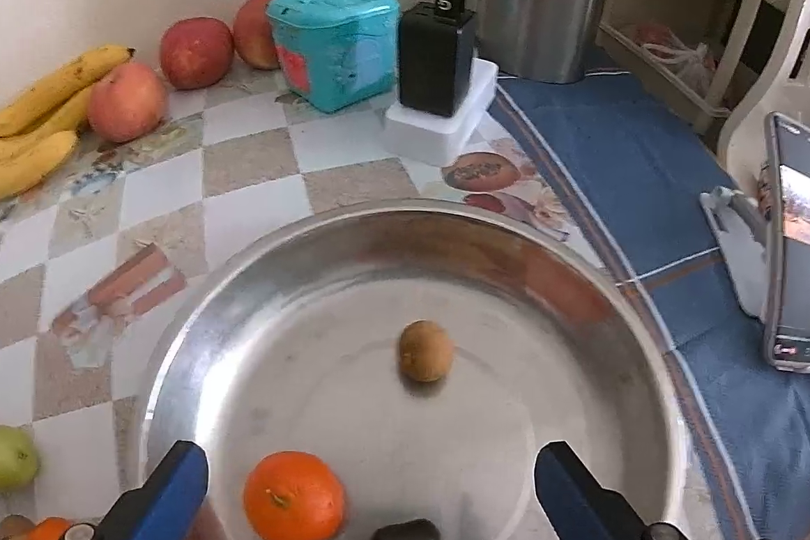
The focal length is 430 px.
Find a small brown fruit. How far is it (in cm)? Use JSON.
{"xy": [426, 350], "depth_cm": 18.3}
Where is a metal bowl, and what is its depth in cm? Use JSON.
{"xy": [279, 353], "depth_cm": 20.7}
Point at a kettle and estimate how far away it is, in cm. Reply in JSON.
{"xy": [538, 10], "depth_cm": 27.2}
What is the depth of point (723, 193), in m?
0.23
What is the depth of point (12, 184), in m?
0.28
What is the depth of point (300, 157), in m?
0.27
